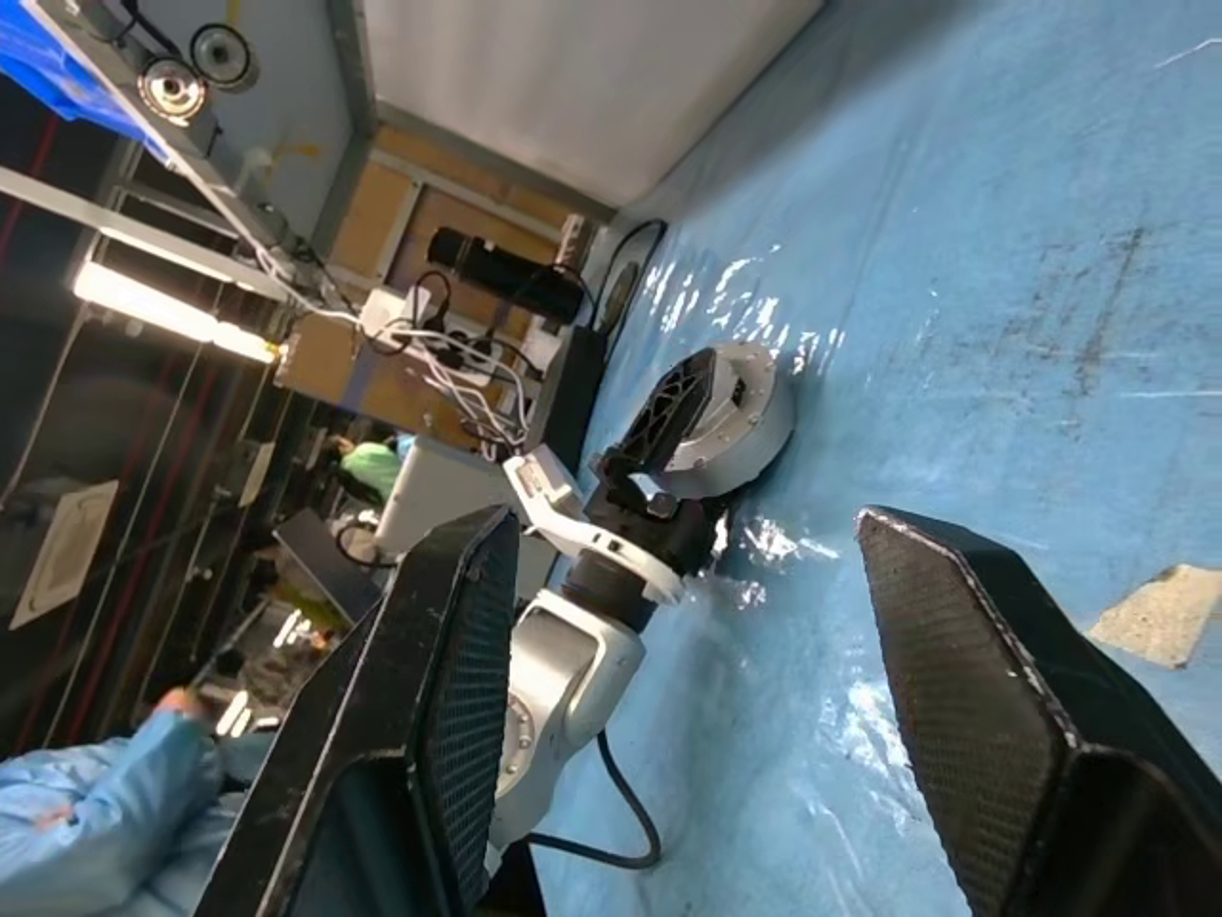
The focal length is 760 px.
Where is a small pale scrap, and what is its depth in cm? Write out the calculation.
Pixel: (1159, 621)
Edge pixels: (1134, 653), (1188, 567)
Size in the image = sqrt((1188 - 1134)**2 + (653 - 567)**2) = 102 px
Real size ~ 2.3 cm
Depth = focal length * real size / size in the image = 760 * 2.3 / 102 = 17.1 cm
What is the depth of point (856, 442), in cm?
32.5
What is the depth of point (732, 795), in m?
0.307
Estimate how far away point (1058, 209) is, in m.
0.262
